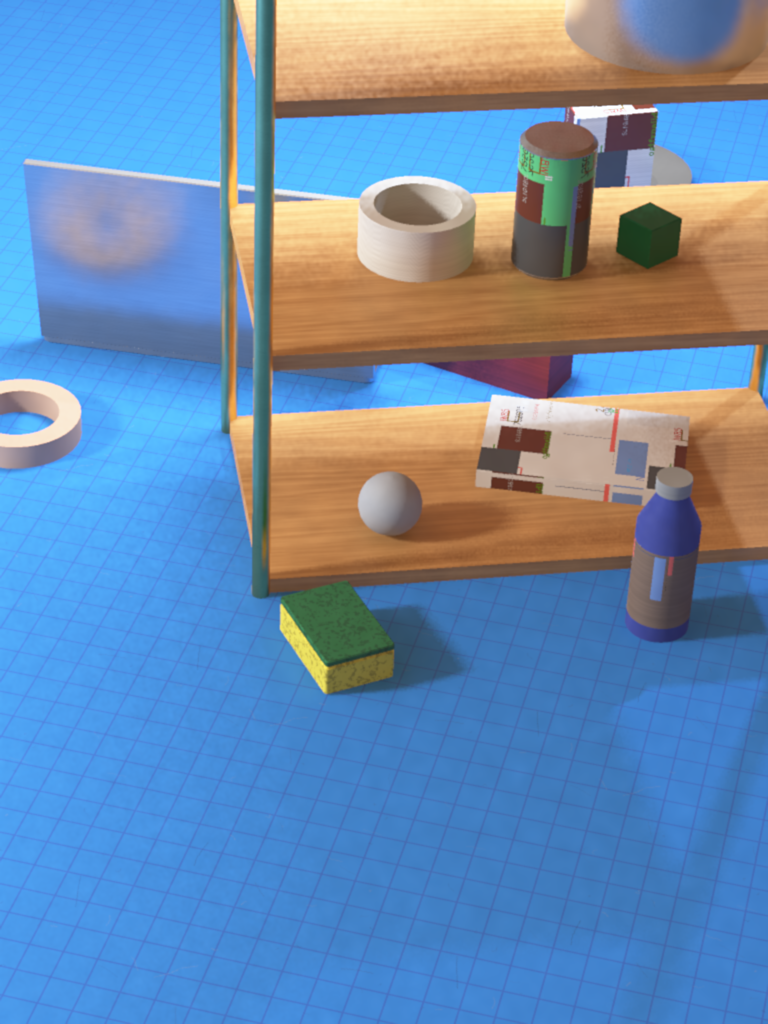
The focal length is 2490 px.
deeper of the spot at pixel (53, 865) and the book at (578, 449) ... the book at (578, 449)
the block at (648, 235) camera depth ... 7.0 ft
camera range to the bottle at (664, 560) ... 6.8 ft
the spot at pixel (641, 530) distance to camera ... 6.8 ft
